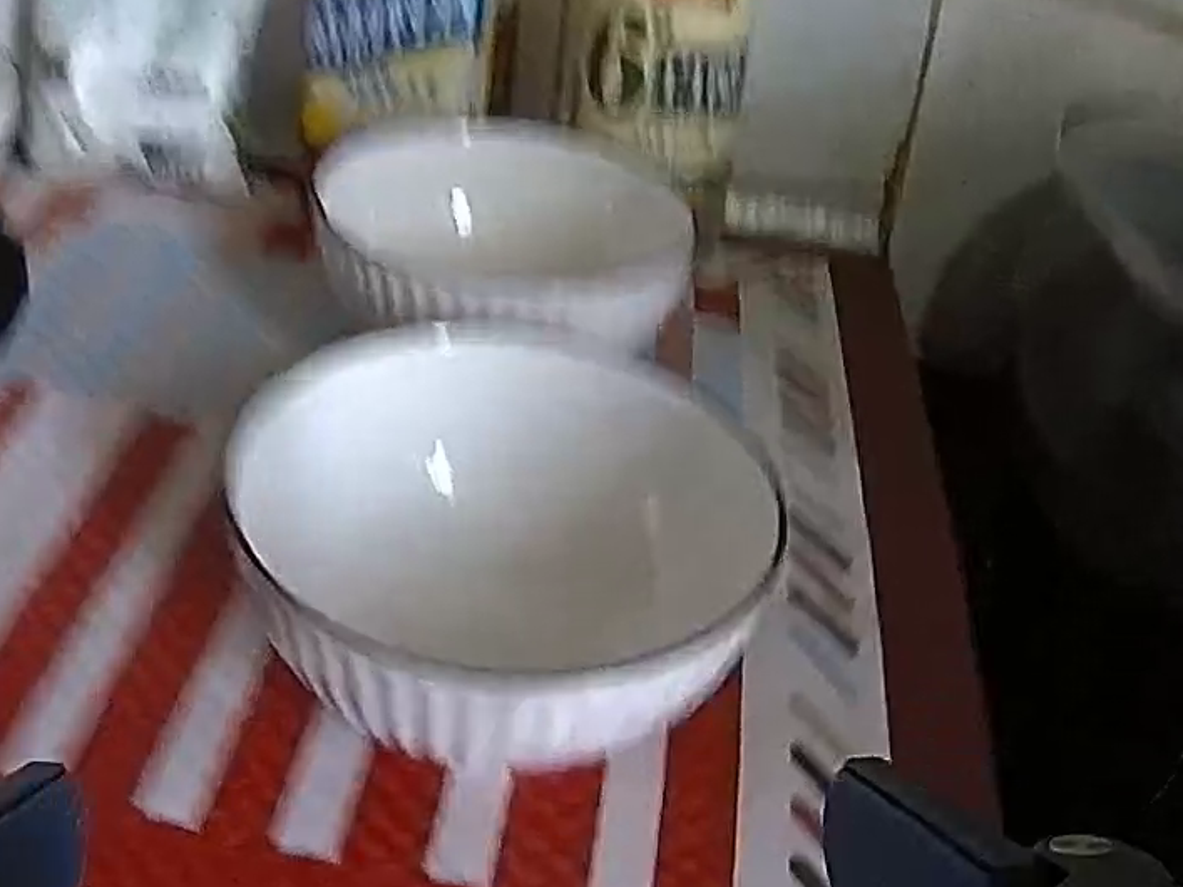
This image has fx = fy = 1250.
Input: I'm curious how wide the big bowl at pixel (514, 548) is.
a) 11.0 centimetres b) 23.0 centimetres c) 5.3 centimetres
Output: a
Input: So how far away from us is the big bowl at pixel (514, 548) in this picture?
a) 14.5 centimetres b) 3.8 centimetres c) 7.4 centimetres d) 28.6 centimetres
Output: d
